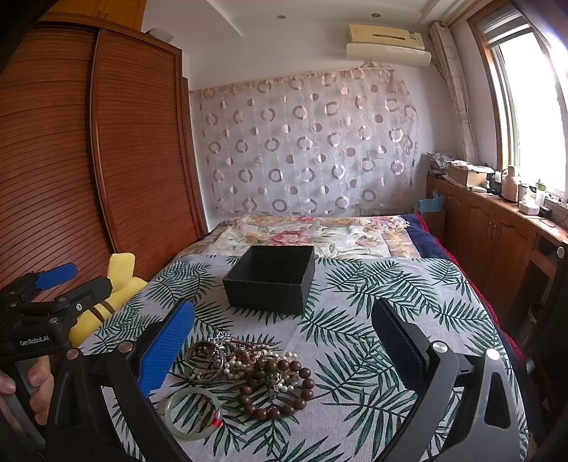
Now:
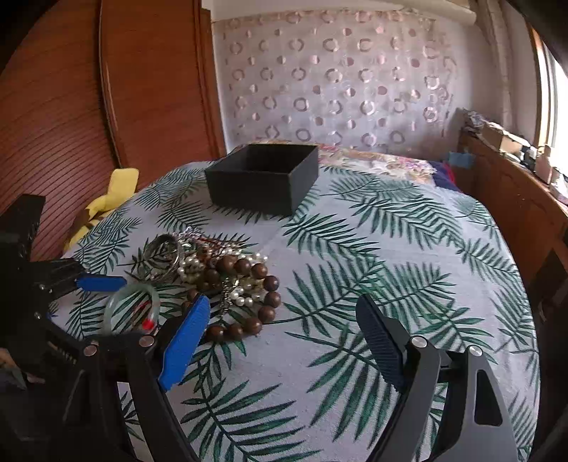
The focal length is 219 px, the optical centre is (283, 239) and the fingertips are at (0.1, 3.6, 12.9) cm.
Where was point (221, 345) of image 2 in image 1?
[279, 421]
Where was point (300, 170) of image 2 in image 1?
[306, 276]
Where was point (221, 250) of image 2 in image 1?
[258, 352]
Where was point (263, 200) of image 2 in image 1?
[279, 304]
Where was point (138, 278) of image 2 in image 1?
[183, 377]
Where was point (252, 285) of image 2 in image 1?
[290, 376]
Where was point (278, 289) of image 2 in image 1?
[310, 376]
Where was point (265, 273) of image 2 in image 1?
[299, 366]
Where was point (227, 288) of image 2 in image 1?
[274, 381]
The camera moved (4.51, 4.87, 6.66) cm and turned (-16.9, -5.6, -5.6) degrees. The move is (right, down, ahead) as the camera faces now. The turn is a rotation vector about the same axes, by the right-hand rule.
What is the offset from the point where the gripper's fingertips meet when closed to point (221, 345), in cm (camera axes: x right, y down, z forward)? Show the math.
Same point in image 1: (279, 421)
Lens distortion: noticeable, but triangulation still works here
With the camera's turn undone = (279, 421) rotated by (16.9, 5.6, 5.6) degrees = (287, 331)
Parallax in x = 287 - 221 = 66 px
Pixels from centre = 287 - 283 = 4 px
Depth = (focal length * move right - pixels from centre * move ahead) / parallax = (219 * 4.51 - 4 * 6.66) / 66 = (987.69 - 26.64) / 66 = 961.05 / 66 = 14.6 cm
Right of the camera ~ -4.6 cm
Down from the camera ~ 7.9 cm
From the fingertips = (right, down, depth) - fingertips = (-4.6, 7.9, 14.6) - (0.1, 3.6, 12.9) = (-4.7, 4.3, 1.7) cm
If I closed now, would that point be between the fingertips? no
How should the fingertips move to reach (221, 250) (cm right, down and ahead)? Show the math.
Same point in image 1: (258, 352)
Lens distortion: noticeable, but triangulation still works here
With the camera's turn undone = (258, 352) rotated by (16.9, 5.6, 5.6) degrees = (274, 277)
Parallax in x = 274 - 221 = 53 px
Pixels from centre = 274 - 283 = -9 px
Depth = (focal length * move right - pixels from centre * move ahead) / parallax = (219 * 4.51 - (-9) * 6.66) / 53 = (987.69 - (-59.94)) / 53 = 1047.63 / 53 = 19.8 cm
Right of the camera = (x - centre x) * depth / focal length = (221 - 283) * 19.8 / 219 = -5.6 cm
Down from the camera = (y - centre y) * depth / focal length = (250 - 239) * 19.8 / 219 = 1.0 cm
From the fingertips = (right, down, depth) - fingertips = (-5.6, 1.0, 19.8) - (0.1, 3.6, 12.9) = (-5.7, -2.6, 6.9) cm
If I closed now, would that point be between the fingertips? no
